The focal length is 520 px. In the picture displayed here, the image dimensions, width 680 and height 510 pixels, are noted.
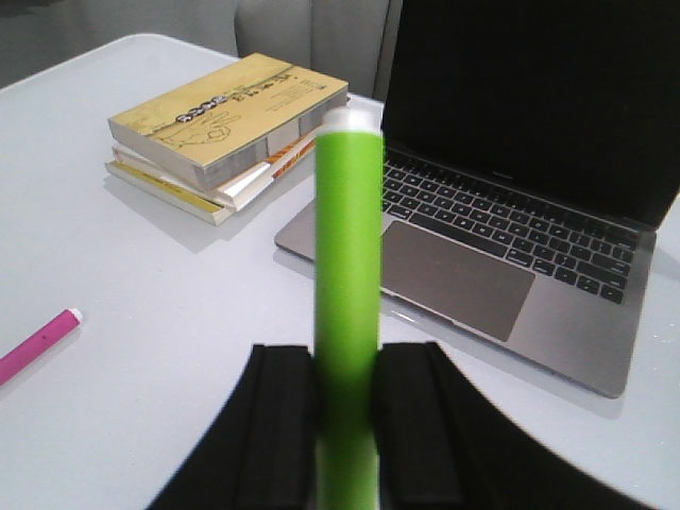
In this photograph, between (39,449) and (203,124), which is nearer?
(39,449)

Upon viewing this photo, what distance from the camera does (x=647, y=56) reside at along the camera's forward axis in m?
0.45

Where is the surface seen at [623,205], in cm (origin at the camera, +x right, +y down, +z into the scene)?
(27.8, -3.6, 51.2)

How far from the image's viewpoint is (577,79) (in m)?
0.48

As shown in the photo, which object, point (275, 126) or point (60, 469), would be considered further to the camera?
point (275, 126)

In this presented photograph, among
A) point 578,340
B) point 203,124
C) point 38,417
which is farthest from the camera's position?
point 203,124

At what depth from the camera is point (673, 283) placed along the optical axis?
0.47m

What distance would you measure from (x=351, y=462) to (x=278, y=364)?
1.05 inches

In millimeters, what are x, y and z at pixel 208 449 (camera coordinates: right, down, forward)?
(-19, 31, 79)

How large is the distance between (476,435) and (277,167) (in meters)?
0.48

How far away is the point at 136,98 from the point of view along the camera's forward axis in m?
0.69

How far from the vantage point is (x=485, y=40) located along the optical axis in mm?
505

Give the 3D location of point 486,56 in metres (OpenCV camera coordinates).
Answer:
(0.145, -0.181, 0.512)

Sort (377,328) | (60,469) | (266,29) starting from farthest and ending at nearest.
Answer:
1. (266,29)
2. (60,469)
3. (377,328)

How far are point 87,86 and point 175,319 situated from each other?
0.44 meters

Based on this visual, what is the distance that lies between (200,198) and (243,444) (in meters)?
0.45

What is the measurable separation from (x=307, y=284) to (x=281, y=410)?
36.7cm

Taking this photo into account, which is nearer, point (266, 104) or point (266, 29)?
point (266, 104)

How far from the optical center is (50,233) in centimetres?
49.4

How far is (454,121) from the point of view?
0.56 metres

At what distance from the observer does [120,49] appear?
0.79m

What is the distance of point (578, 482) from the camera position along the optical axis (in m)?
0.07

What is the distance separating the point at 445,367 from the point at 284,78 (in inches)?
21.36
